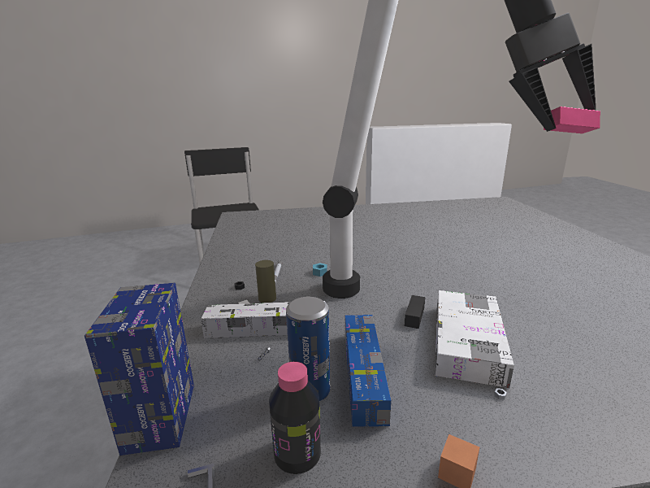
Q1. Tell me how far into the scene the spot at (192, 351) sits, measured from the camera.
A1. 23.7 inches

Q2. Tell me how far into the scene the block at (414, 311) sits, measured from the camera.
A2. 25.8 inches

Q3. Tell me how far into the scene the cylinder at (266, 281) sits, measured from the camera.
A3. 28.5 inches

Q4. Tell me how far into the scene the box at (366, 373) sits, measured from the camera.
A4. 19.2 inches

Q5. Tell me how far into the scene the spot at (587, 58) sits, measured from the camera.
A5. 23.0 inches

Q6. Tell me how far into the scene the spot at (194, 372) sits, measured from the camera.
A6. 22.0 inches

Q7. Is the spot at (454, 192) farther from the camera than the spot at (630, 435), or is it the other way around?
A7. the spot at (454, 192)

